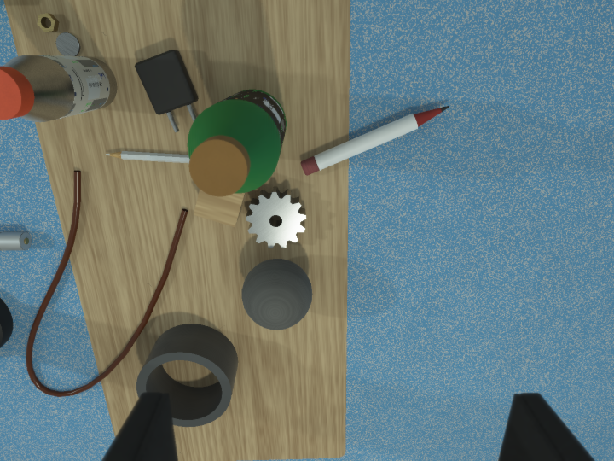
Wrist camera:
<question>Should the gripper go up or down in the onboard camera view so it's aimed squarely at the marker at pixel (367, 141)?
[a] down
[b] up</question>
<answer>b</answer>
<question>Which way is the bottle at pixel (242, 131), left or right of the gripper jaws?
[a] right
[b] left</question>
<answer>b</answer>
<question>How far in front of the end effector tip, along its axis, is the plug?
[a] 0.288 metres
[b] 0.173 metres</question>
<answer>a</answer>
<question>Does reaching the pencil at pixel (151, 156) mean moving the hand left or right?
[a] left
[b] right</question>
<answer>a</answer>
<question>Tell me the gap between the fingertips and the point at (366, 189).
[a] 0.658 metres
[b] 1.396 metres
[c] 0.310 metres</question>
<answer>c</answer>
<question>What is the vertical displacement of the pencil at pixel (151, 156) from the gripper axis in the gripper's own frame? Use m.</question>
<answer>up: 0.007 metres</answer>
<question>How far forward is the marker at pixel (367, 141), measured from the fingertips along where the gripper points?
[a] 0.291 metres
[b] 0.184 metres</question>
<answer>a</answer>
